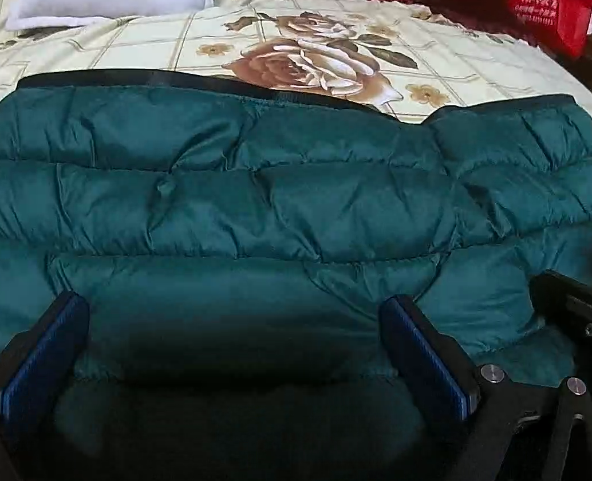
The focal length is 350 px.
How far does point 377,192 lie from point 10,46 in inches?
24.94

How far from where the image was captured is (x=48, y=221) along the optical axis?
11.5cm

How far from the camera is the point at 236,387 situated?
115 millimetres

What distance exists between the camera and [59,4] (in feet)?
1.313

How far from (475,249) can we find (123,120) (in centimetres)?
16.6

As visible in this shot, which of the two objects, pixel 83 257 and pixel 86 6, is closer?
pixel 83 257

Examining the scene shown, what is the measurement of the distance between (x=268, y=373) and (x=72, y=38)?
524mm

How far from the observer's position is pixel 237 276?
12.3 centimetres

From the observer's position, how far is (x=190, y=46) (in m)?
0.372

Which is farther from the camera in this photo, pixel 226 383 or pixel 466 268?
pixel 466 268

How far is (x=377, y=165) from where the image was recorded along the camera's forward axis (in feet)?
0.503

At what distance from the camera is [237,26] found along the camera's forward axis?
1.380 ft

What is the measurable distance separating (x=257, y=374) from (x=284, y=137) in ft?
0.319

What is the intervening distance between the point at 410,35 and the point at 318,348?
53.5 cm

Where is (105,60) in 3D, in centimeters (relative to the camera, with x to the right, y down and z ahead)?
(-22.3, -21.5, 34.0)

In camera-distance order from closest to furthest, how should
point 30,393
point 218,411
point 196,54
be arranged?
point 30,393 < point 218,411 < point 196,54

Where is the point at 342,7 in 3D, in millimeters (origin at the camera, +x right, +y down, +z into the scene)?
(108, -441, 577)

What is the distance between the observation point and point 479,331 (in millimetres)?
139

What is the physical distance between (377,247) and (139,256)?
0.091 m

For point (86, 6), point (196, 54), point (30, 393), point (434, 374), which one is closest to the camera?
point (30, 393)

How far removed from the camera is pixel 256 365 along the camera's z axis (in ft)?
0.380

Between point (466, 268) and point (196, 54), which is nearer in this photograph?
point (466, 268)

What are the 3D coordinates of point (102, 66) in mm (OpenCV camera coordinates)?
(-219, -203, 332)
